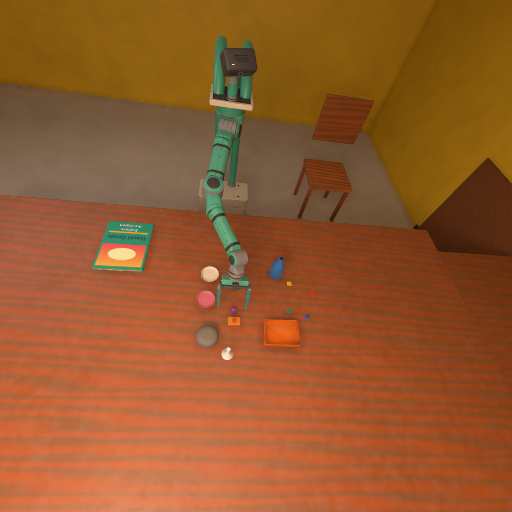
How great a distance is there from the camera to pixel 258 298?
57.36 inches

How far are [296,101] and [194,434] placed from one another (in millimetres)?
4208

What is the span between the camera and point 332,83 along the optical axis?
12.160 feet

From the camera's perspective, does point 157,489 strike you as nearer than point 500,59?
Yes

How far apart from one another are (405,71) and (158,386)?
452.1 cm

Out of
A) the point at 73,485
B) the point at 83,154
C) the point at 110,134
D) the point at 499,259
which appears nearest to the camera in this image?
the point at 73,485

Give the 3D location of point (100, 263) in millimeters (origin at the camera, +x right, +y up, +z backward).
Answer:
(-833, -40, -1411)

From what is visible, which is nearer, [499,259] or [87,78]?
[499,259]

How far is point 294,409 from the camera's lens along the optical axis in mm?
1171

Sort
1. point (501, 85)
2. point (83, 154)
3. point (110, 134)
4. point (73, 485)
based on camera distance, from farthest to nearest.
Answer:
point (110, 134)
point (83, 154)
point (501, 85)
point (73, 485)

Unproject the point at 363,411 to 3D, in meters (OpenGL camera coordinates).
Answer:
(0.494, -0.715, -1.211)

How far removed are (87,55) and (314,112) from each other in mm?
3130

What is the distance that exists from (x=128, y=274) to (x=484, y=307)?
7.132ft

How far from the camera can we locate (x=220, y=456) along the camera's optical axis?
103.6 cm

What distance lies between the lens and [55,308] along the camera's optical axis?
4.131 feet

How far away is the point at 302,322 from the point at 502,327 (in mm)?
1279

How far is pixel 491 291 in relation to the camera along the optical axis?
1768mm

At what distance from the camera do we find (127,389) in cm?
111.6

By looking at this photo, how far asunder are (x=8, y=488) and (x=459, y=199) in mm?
3561

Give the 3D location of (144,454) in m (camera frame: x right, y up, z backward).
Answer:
(-0.425, -0.757, -1.004)

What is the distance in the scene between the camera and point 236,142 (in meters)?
2.082

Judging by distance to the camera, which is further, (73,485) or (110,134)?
(110,134)

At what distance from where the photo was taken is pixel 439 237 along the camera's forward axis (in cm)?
278.3
